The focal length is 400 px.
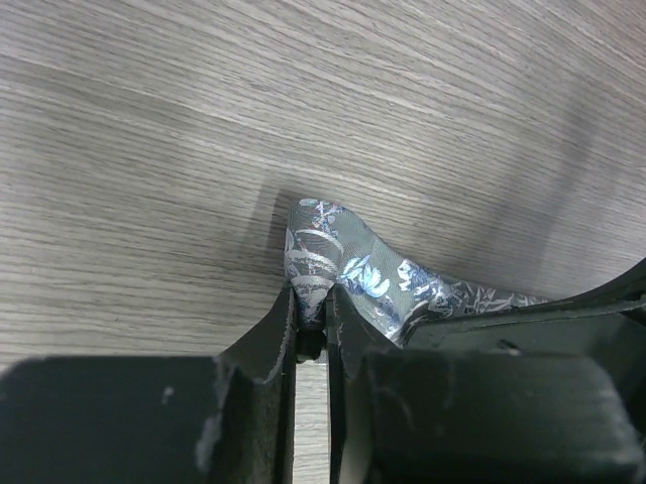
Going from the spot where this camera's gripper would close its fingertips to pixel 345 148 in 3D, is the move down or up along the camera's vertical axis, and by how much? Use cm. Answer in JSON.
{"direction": "up", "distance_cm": 5.6}

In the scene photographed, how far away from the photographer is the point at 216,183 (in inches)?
5.52

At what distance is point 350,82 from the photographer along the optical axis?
15.5 cm

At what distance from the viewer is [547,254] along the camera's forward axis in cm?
21.8

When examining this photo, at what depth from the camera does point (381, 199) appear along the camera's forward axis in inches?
6.65

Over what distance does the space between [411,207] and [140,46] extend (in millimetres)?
119

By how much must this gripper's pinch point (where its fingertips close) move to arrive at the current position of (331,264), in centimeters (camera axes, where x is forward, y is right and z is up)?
(-1.2, 0.6, 1.1)

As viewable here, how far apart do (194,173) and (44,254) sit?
0.172ft

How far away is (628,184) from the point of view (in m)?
0.238

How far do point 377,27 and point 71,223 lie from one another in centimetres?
13.2

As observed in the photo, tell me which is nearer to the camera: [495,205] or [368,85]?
[368,85]

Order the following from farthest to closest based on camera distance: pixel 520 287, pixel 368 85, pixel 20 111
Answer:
pixel 520 287 → pixel 368 85 → pixel 20 111

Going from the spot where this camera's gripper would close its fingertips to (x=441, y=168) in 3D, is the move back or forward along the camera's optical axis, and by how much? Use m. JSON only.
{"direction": "forward", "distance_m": 0.030}

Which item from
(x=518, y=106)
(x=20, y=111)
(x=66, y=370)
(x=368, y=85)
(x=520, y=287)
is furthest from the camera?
(x=520, y=287)

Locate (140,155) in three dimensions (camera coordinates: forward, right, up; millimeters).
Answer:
(129, -60, 29)

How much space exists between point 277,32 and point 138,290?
10.3 cm

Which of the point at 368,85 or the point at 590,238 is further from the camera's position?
the point at 590,238

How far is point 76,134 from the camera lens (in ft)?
0.396

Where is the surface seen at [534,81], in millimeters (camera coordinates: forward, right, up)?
(194, 104, 81)

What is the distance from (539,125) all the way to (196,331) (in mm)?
190

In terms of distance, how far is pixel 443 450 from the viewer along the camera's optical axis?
0.097 feet

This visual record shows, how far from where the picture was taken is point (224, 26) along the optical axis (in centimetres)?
13.3

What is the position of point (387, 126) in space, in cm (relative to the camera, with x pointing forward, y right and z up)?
(16.4, 2.6, 4.9)

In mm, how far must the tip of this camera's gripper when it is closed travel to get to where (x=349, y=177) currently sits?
49

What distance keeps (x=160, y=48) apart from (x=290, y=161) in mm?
56

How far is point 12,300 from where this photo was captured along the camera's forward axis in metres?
0.121

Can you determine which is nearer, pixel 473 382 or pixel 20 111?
pixel 473 382
